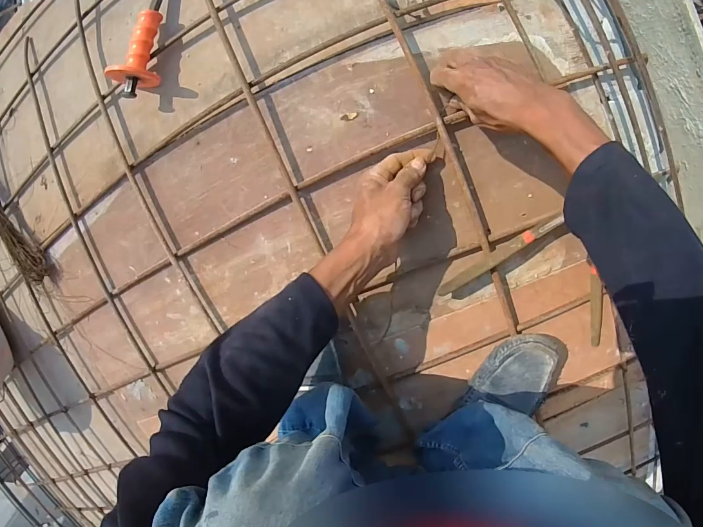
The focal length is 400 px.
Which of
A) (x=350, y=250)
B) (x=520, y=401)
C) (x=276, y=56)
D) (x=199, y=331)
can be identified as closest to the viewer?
(x=350, y=250)

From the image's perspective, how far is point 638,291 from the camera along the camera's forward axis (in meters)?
0.220

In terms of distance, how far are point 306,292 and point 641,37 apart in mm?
507

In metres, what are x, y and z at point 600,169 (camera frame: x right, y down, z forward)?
(0.184, -0.073, 0.248)

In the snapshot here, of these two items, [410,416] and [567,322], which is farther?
[410,416]

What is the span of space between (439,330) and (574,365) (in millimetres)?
217

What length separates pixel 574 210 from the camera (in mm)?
282

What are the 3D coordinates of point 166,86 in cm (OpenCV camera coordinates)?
(-24.2, -22.9, 43.6)

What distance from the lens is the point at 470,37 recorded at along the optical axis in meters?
0.393

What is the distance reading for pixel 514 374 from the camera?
0.454 meters

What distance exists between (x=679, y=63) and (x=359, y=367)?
56.9 cm

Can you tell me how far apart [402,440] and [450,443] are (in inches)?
5.00

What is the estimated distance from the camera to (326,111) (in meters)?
0.434

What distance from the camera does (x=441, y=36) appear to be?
15.68 inches

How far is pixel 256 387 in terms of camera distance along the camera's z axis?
1.030 ft

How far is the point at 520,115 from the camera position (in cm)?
30.1

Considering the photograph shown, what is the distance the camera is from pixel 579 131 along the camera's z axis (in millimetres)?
269

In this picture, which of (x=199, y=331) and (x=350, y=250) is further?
(x=199, y=331)

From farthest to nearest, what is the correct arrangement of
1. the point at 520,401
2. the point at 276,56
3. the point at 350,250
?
the point at 520,401
the point at 276,56
the point at 350,250

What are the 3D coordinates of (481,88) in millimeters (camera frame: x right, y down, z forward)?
(114, -161, 322)

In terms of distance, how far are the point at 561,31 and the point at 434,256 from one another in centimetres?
33.1

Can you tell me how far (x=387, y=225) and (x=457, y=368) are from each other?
0.256 meters

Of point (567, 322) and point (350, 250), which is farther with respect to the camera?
point (567, 322)
